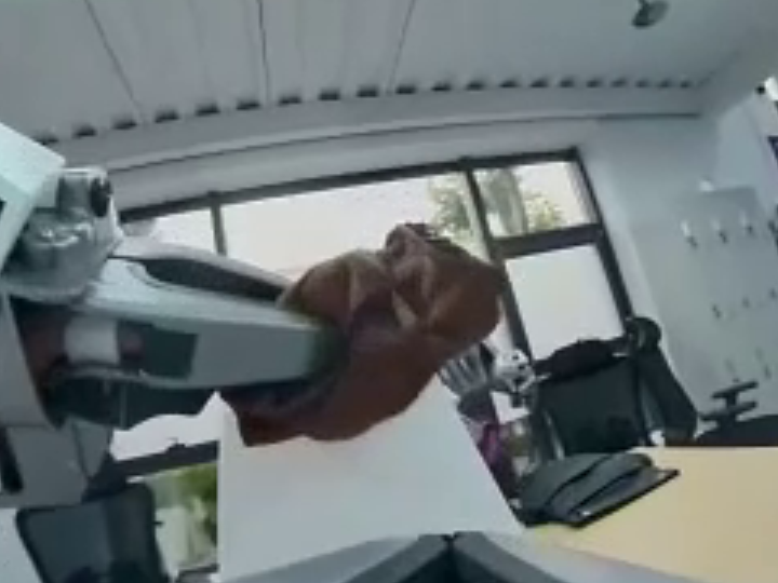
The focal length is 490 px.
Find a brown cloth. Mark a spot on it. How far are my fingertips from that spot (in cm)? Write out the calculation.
Where the fingertips would meet: pixel (422, 528), depth ≈ 10.7 cm
Brown cloth: pixel (413, 306), depth ≈ 19.6 cm
Ahead = object depth - fingertip depth = 19.6 - 10.7 = 8.9 cm
Right of the fingertips ≈ -0.9 cm
Down from the fingertips ≈ -5.0 cm
Straight-line distance = sqrt(ahead^2 + right^2 + down^2) = sqrt(8.9^2 + (-0.9)^2 + (-5.0)^2) = 10.2 cm
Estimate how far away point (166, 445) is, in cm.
252.9
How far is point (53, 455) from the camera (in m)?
0.173
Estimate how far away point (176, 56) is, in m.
2.106
